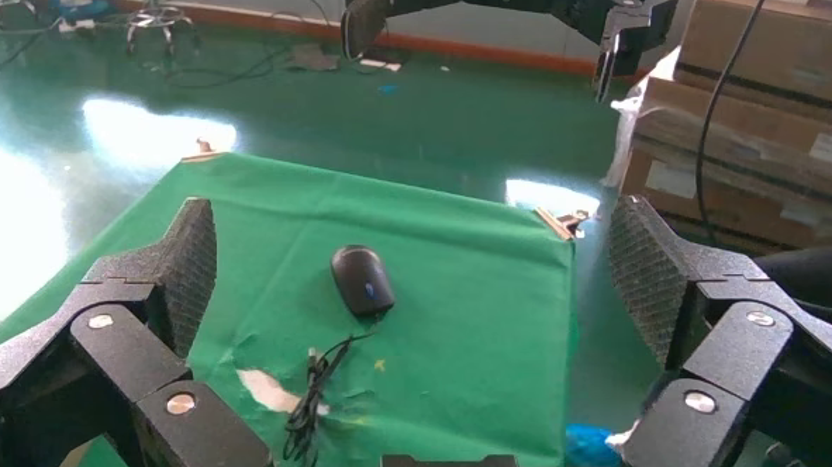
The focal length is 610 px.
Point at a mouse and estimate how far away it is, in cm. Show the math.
Location: (359, 273)
Edge pixels: (350, 245), (373, 315)
Span in the image = sqrt((373 - 350)**2 + (315 - 245)**2) = 74 px
True span ~ 8.9 cm
Depth = focal length * true span / span in the image = 610 * 8.9 / 74 = 73.4 cm
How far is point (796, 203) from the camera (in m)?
1.447
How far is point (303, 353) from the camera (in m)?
0.653
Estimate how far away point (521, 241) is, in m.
0.829
